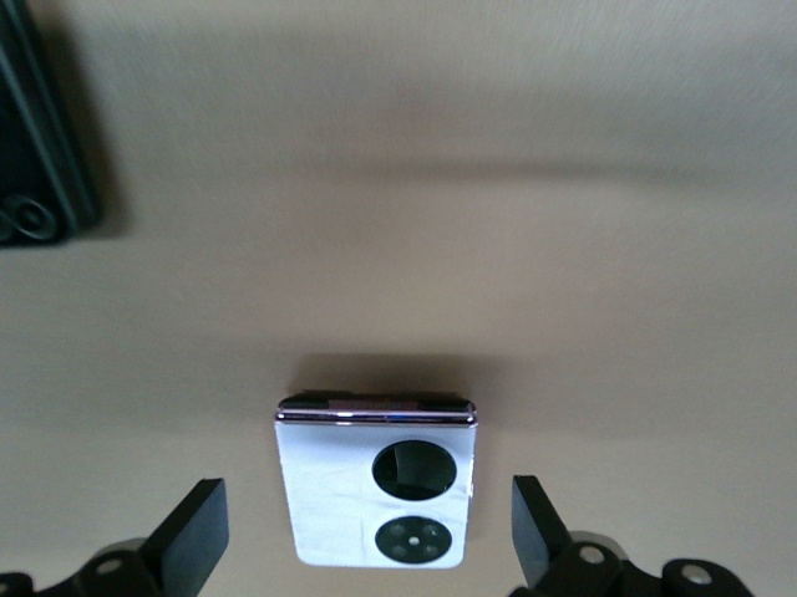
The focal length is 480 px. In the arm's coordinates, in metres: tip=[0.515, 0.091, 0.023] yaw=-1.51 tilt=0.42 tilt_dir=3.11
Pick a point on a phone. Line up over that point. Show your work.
Phone: pixel (377, 465)
Spot straight below the gripper: (375, 450)
Gap right in the image ≈ 0.001 m
Gap up in the image ≈ -0.008 m
Image right, in the arm's axes = (cos(yaw), sin(yaw)) = (cos(-1.51), sin(-1.51)) = (0.061, -0.998)
Image up, in the arm's axes = (-sin(yaw), cos(yaw)) = (0.998, 0.061)
Move = gap right × image right + gap up × image up = 0.001 × (0.061, -0.998) + (-0.008) × (0.998, 0.061) = (-0.008, -0.001) m
New position = tip + move = (0.515, 0.091) + (-0.008, -0.001) = (0.507, 0.090) m
Length of the move = √((-0.008)² + (-0.001)²) = 0.008 m
Lined up before the move (within 0.02 m)? 0.008 < 0.02, so yes
